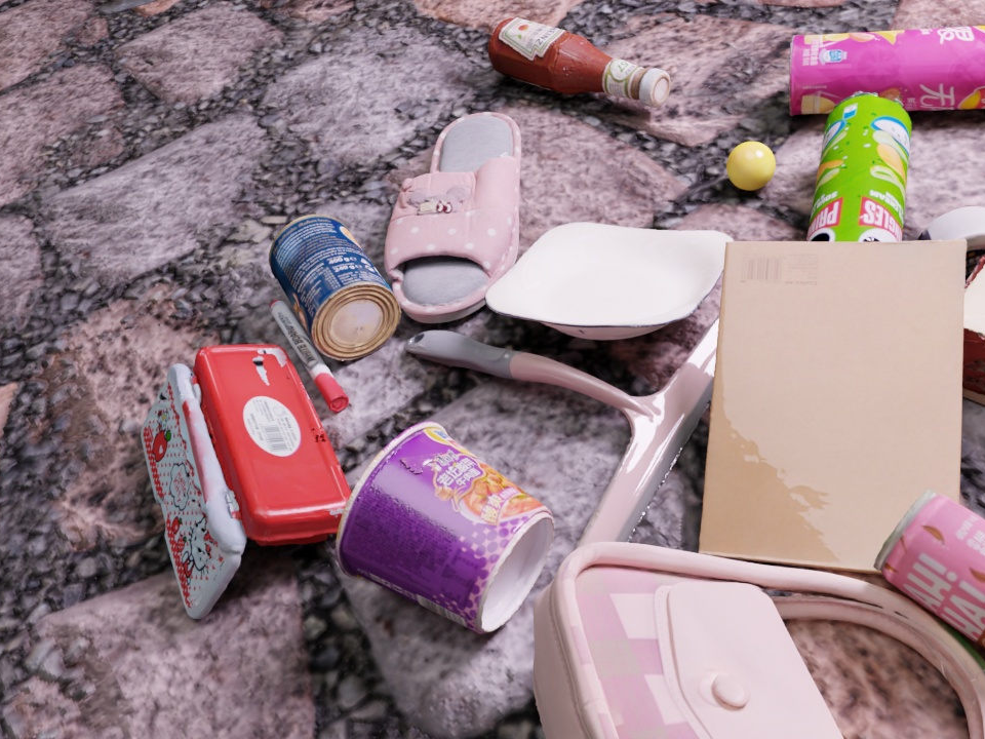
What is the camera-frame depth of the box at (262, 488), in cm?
69.0
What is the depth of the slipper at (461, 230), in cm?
83.4
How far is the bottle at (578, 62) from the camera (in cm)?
93.2
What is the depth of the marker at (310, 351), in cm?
77.3
